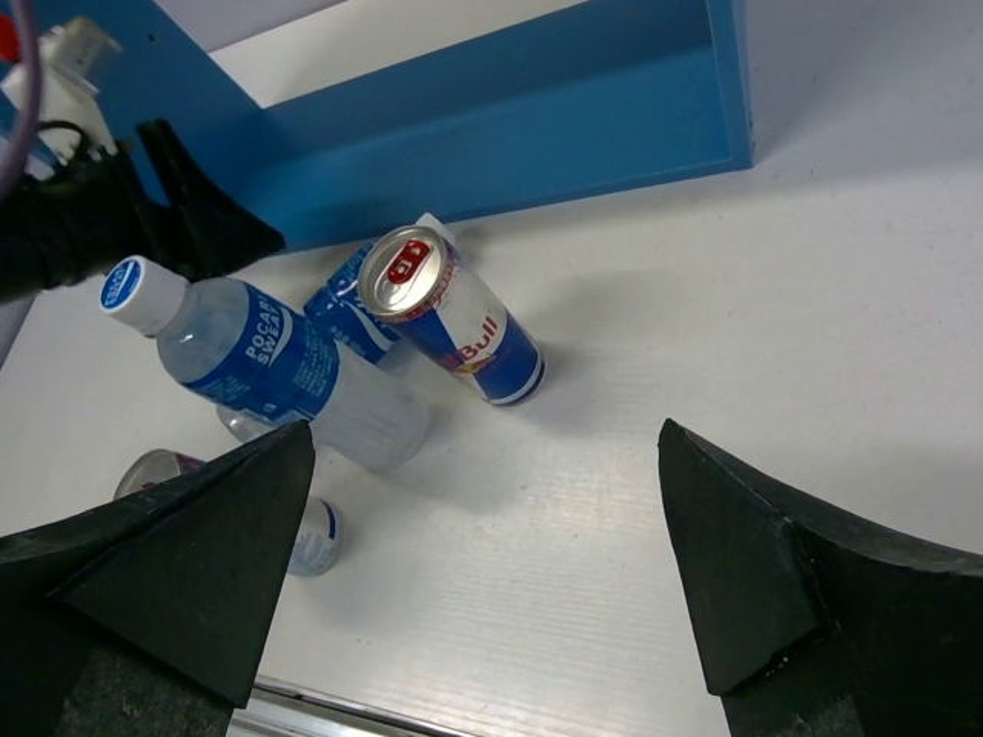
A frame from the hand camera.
For my lab report, what is the width of the can at (415, 280)? Report lengths in cm. Answer in JSON.
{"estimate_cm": 4.9}

Range to the can at (415, 280)? Report lengths in cm. Answer in JSON.
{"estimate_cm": 29.3}

